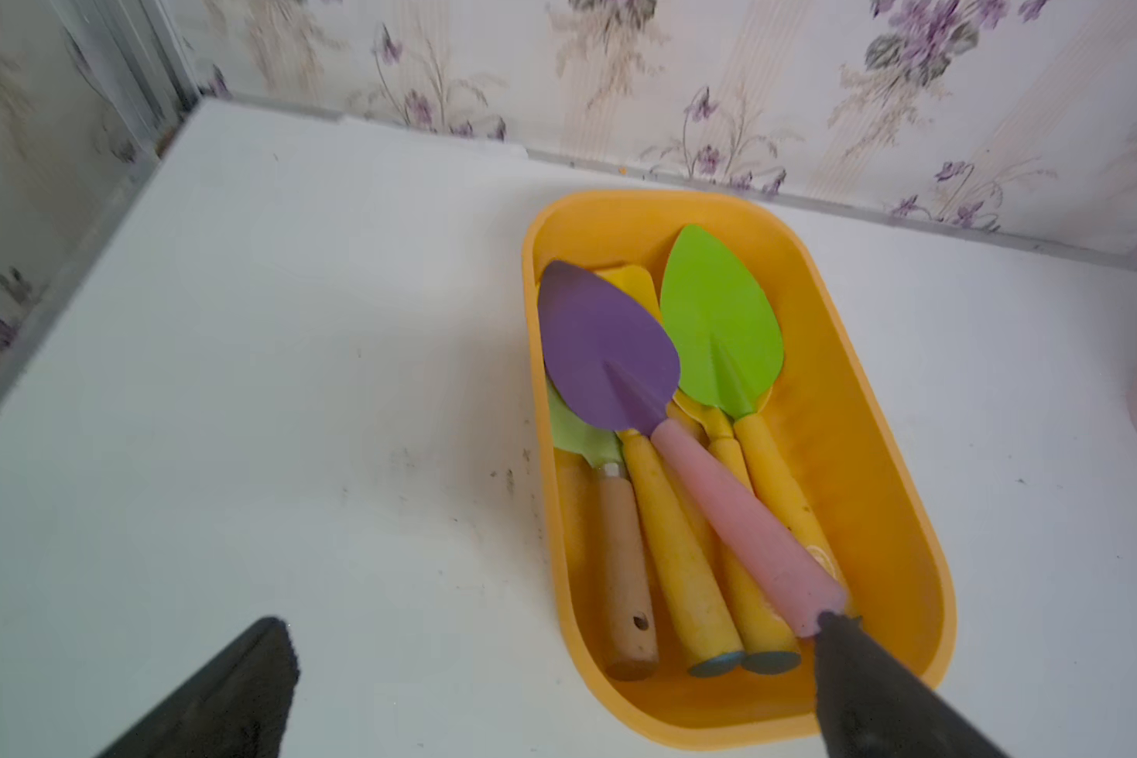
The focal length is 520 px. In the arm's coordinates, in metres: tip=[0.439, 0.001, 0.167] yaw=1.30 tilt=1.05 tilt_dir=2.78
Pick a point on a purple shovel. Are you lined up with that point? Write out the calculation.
Purple shovel: pixel (610, 352)
Going straight down, the gripper lands at: (510, 682)
Error right in the image ≈ 0.047 m
Error up in the image ≈ 0.148 m
Image right, in the arm's axes = (cos(yaw), sin(yaw)) = (cos(1.30), sin(1.30)) = (0.267, 0.964)
Image up, in the arm's axes = (-sin(yaw), cos(yaw)) = (-0.964, 0.267)
Move = error right × image right + error up × image up = 0.047 × (0.267, 0.964) + 0.148 × (-0.964, 0.267) = (-0.130, 0.085) m
Goal = tip + move = (0.439, 0.001) + (-0.130, 0.085) = (0.309, 0.086) m
Distance to move = √((-0.130)² + 0.085²) = 0.155 m
Lined up (within 0.02 m)? 0.155 ≥ 0.02, so no
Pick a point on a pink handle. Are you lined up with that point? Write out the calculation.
Pink handle: pixel (801, 591)
Going straight down, the gripper lands at: (510, 682)
Error right in the image ≈ 0.108 m
Error up in the image ≈ 0.026 m
Image right, in the arm's axes = (cos(yaw), sin(yaw)) = (cos(1.30), sin(1.30)) = (0.267, 0.964)
Image up, in the arm's axes = (-sin(yaw), cos(yaw)) = (-0.964, 0.267)
Move = error right × image right + error up × image up = 0.108 × (0.267, 0.964) + 0.026 × (-0.964, 0.267) = (0.004, 0.111) m
Goal = tip + move = (0.439, 0.001) + (0.004, 0.111) = (0.443, 0.112) m
Distance to move = √(0.004² + 0.111²) = 0.111 m
Lined up (within 0.02 m)? 0.111 ≥ 0.02, so no
